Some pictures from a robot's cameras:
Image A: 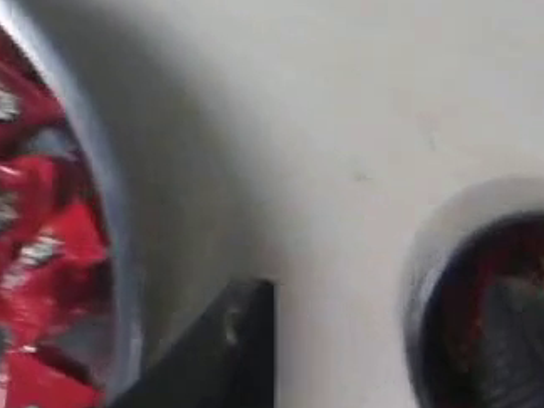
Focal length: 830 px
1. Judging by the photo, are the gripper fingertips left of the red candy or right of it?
right
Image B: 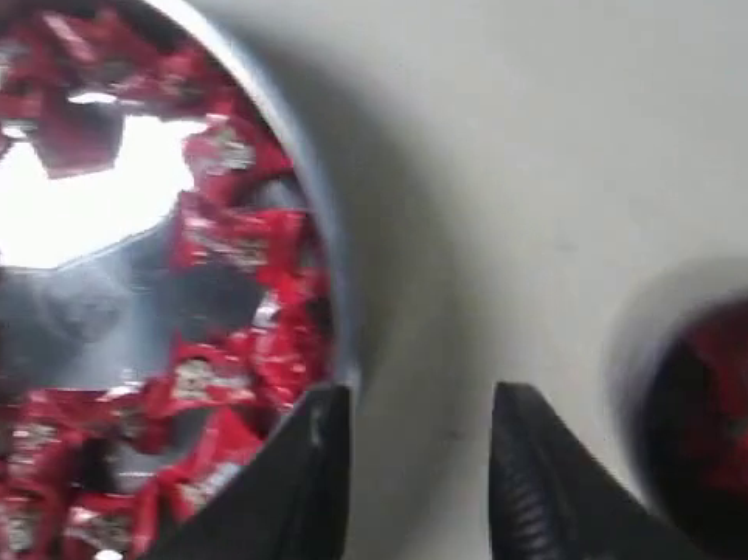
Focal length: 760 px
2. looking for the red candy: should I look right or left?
left
